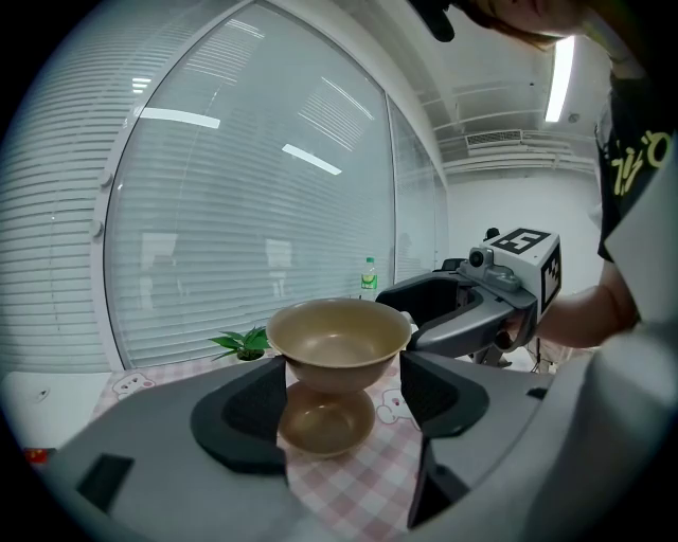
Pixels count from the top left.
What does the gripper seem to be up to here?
Stacking or unstacking bowls.
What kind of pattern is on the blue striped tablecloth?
It's pink and white checked, not blue striped.
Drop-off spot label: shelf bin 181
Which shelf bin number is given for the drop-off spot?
The drop-off spot is shelf bin 181.
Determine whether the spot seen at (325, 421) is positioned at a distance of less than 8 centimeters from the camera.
nope
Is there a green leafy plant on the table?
Yes, a small green leafy plant sits near the window.
